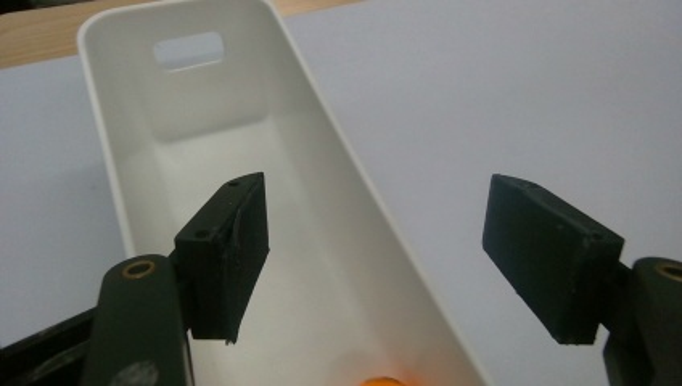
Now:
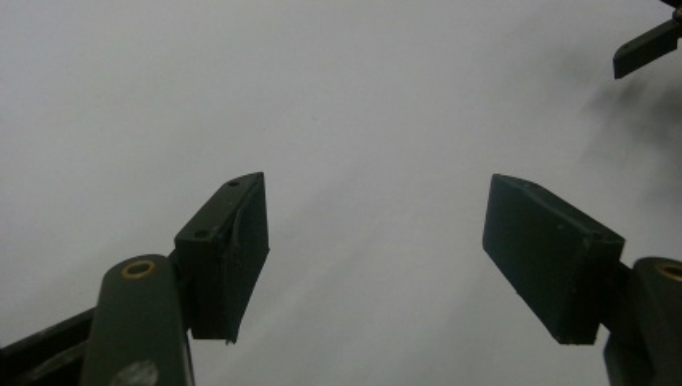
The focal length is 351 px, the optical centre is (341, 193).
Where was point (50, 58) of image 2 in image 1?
[375, 78]
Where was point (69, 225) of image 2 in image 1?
[389, 202]
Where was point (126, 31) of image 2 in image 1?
[423, 68]
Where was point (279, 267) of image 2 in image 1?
hidden
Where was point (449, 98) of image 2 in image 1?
[678, 192]
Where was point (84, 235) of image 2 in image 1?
[397, 212]
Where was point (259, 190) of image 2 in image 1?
on the gripper
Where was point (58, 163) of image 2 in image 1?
[381, 156]
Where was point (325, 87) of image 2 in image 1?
[569, 153]
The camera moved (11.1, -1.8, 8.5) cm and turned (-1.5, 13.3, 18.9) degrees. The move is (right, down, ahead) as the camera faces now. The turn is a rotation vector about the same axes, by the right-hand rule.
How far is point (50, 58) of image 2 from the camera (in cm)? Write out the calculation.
Same point in image 1: (375, 78)
Lens distortion: small
Corrected for the turn = (375, 78) rotated by (1.5, -13.3, -18.9) degrees = (253, 74)
Parallax in x = 253 - 50 = 203 px
Pixels from centre = 253 - 341 = -88 px
Depth = (focal length * move right - pixels from centre * move ahead) / parallax = (351 * 11.1 - (-88) * 8.5) / 203 = (3896.1 - (-748)) / 203 = 4644.1 / 203 = 22.9 cm
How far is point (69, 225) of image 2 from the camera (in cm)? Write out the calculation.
Same point in image 1: (389, 202)
Lens distortion: small
Corrected for the turn = (389, 202) rotated by (1.5, -13.3, -18.9) degrees = (307, 190)
Parallax in x = 307 - 69 = 238 px
Pixels from centre = 307 - 341 = -34 px
Depth = (focal length * move right - pixels from centre * move ahead) / parallax = (351 * 11.1 - (-34) * 8.5) / 238 = (3896.1 - (-289)) / 238 = 4185.1 / 238 = 17.6 cm
